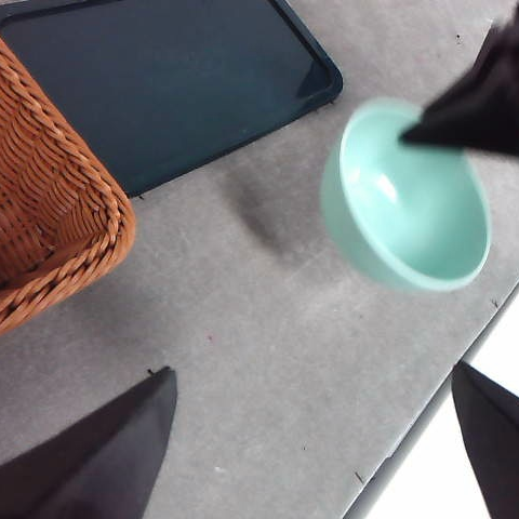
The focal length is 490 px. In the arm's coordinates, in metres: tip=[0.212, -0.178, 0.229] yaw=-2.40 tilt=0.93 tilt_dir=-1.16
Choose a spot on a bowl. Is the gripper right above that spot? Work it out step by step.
Bowl: pixel (406, 205)
Where the gripper would land: (176, 469)
Gap right in the image ≈ 0.138 m
Gap up in the image ≈ 0.185 m
Image right, in the arm's axes = (cos(yaw), sin(yaw)) = (cos(-2.40), sin(-2.40)) = (-0.737, -0.675)
Image up, in the arm's axes = (-sin(yaw), cos(yaw)) = (0.675, -0.737)
Move = gap right × image right + gap up × image up = 0.138 × (-0.737, -0.675) + 0.185 × (0.675, -0.737) = (0.023, -0.229) m
Target = tip + move = (0.212, -0.178) + (0.023, -0.229) = (0.235, -0.407) m
Length of the move = √(0.023² + (-0.229)²) = 0.230 m
Lined up (within 0.02 m)? 0.230 ≥ 0.02, so no
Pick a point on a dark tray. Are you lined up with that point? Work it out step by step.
Dark tray: pixel (168, 83)
Where the gripper would land: (176, 469)
Gap right in the image ≈ -0.047 m
Gap up in the image ≈ 0.279 m
Image right, in the arm's axes = (cos(yaw), sin(yaw)) = (cos(-2.40), sin(-2.40)) = (-0.737, -0.675)
Image up, in the arm's axes = (-sin(yaw), cos(yaw)) = (0.675, -0.737)
Move = gap right × image right + gap up × image up = -0.047 × (-0.737, -0.675) + 0.279 × (0.675, -0.737) = (0.223, -0.174) m
Target = tip + move = (0.212, -0.178) + (0.223, -0.174) = (0.435, -0.352) m
Length of the move = √(0.223² + (-0.174)²) = 0.283 m
Lined up (within 0.02 m)? 0.283 ≥ 0.02, so no
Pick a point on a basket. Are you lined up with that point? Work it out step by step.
Basket: pixel (62, 215)
Where the gripper would land: (176, 469)
Gap right in the image ≈ -0.090 m
Gap up in the image ≈ 0.130 m
Image right, in the arm's axes = (cos(yaw), sin(yaw)) = (cos(-2.40), sin(-2.40)) = (-0.737, -0.675)
Image up, in the arm's axes = (-sin(yaw), cos(yaw)) = (0.675, -0.737)
Move = gap right × image right + gap up × image up = -0.090 × (-0.737, -0.675) + 0.130 × (0.675, -0.737) = (0.154, -0.035) m
Target = tip + move = (0.212, -0.178) + (0.154, -0.035) = (0.366, -0.213) m
Length of the move = √(0.154² + (-0.035)²) = 0.158 m
Lined up (within 0.02 m)? 0.158 ≥ 0.02, so no
